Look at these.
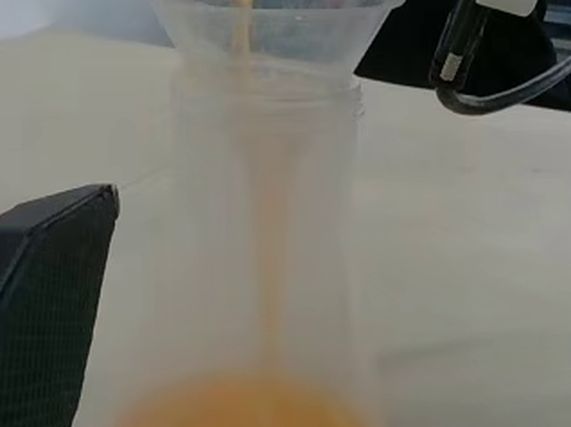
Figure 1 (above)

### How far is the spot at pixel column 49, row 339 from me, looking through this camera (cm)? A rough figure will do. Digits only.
8

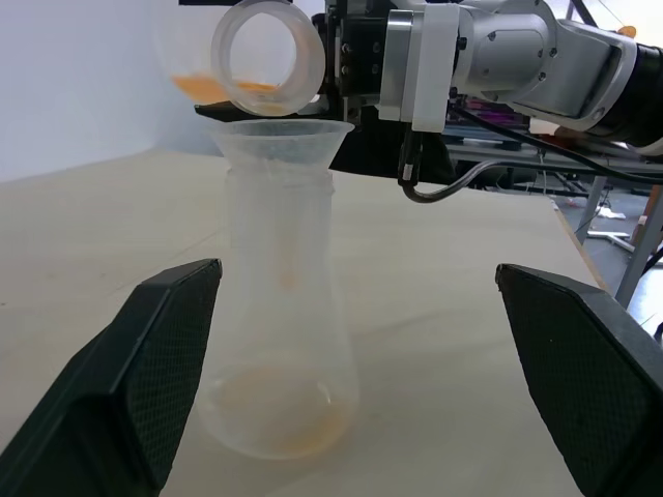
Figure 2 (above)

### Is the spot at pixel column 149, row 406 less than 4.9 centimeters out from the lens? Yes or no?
No

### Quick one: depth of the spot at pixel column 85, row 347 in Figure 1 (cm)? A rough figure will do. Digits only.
9

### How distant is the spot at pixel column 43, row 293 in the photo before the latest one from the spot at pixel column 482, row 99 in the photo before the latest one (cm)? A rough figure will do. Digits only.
17

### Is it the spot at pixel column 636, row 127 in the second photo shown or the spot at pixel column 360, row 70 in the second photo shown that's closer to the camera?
spot at pixel column 360, row 70 in the second photo shown

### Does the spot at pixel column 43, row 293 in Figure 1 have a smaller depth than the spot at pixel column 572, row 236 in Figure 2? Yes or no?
Yes

